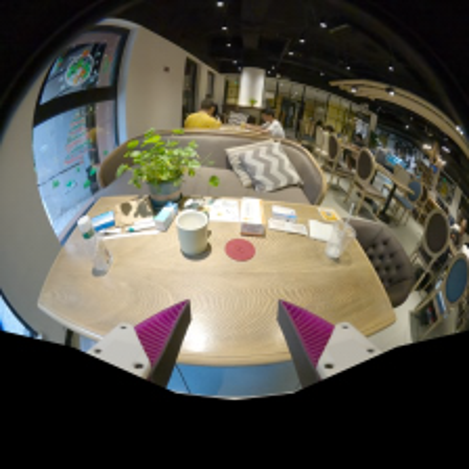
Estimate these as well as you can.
how long is the thing, the grey cup
(Unit: cm)
The span of the grey cup along its longest direction is 12.8 cm.
Camera distance of the round wooden table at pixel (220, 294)? (Unit: cm)
The round wooden table sits 41.7 cm from the camera.
Tell me how wide the grey cup is. (Unit: cm)
The grey cup is approximately 7.5 cm in width.
Nearer to camera: the small bottle, or the red coaster?
Checking the small bottle against the red coaster, the one with less depth is the small bottle.
Is the patterned cushion or is the potted green plant the farther one from the camera?
Between the patterned cushion and the potted green plant, the one lying at greater depth is the patterned cushion.
